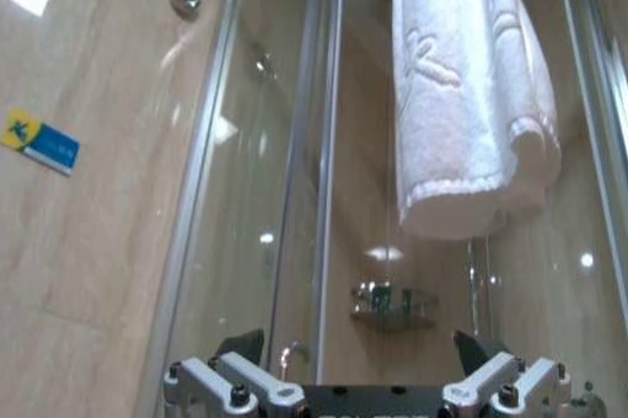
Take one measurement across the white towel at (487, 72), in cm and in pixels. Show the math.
Real span ≈ 20.3 cm
Edges: (395, 74), (547, 71)
Span in the image = √((547 - 395)² + (74 - 71)²) = 152 px
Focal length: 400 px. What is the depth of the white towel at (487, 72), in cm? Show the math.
Distance = focal length × real span / span in the image = 400 × 20.3 / 152 = 53.4 cm
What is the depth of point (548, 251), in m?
1.162
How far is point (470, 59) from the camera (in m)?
0.549
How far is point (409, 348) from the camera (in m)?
1.405
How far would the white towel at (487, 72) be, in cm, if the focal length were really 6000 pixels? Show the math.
Distance = focal length × real span / span in the image = 6000 × 20.3 / 152 = 801.3 cm
